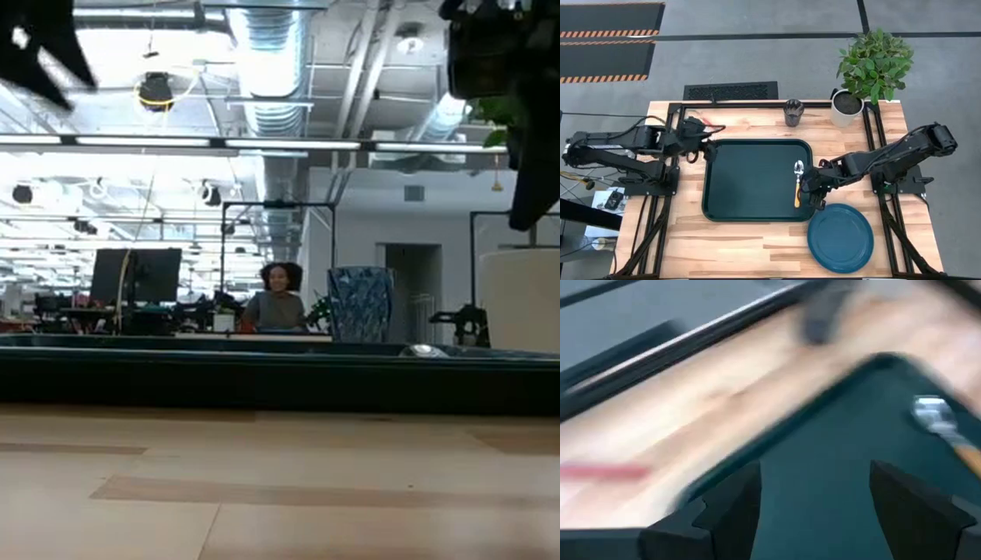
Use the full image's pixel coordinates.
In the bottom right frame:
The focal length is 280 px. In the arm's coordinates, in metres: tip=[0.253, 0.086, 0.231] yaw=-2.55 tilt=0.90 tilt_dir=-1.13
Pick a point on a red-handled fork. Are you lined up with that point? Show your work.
Red-handled fork: pixel (598, 471)
Going straight down, the gripper lands at: (759, 550)
Error right in the picture ≈ -0.197 m
Error up in the picture ≈ 0.084 m
Picture right, in the arm's axes = (cos(yaw), sin(yaw)) = (cos(-2.55), sin(-2.55)) = (-0.830, -0.558)
Picture up, in the arm's axes = (-sin(yaw), cos(yaw)) = (0.558, -0.830)
Move = error right × picture right + error up × picture up = -0.197 × (-0.830, -0.558) + 0.084 × (0.558, -0.830) = (0.210, 0.040) m
New position = tip + move = (0.253, 0.086) + (0.210, 0.040) = (0.463, 0.126) m
Distance to move = √(0.210² + 0.040²) = 0.214 m
Lined up (within 0.02 m)? 0.214 ≥ 0.02, so no
